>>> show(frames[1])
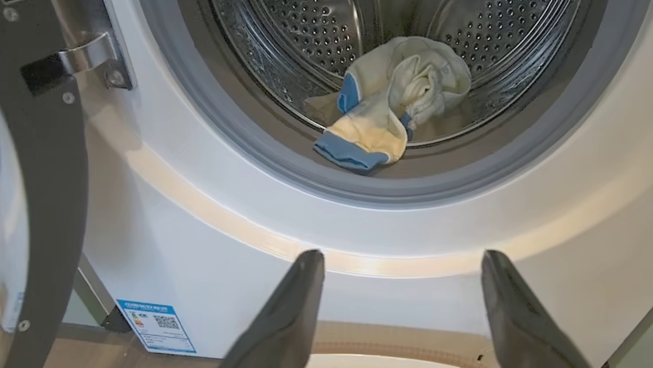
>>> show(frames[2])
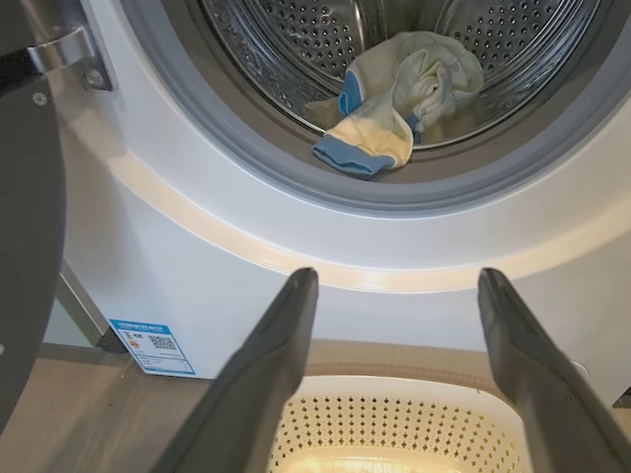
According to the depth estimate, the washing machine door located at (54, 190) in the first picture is 30 centimetres from the camera.
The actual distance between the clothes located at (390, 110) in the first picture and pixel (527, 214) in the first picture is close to 17 centimetres.
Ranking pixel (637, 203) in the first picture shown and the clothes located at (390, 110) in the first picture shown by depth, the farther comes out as the clothes located at (390, 110) in the first picture shown.
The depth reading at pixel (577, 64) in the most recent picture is 24 centimetres.
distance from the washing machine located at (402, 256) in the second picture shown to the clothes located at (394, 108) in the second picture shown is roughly 14 centimetres
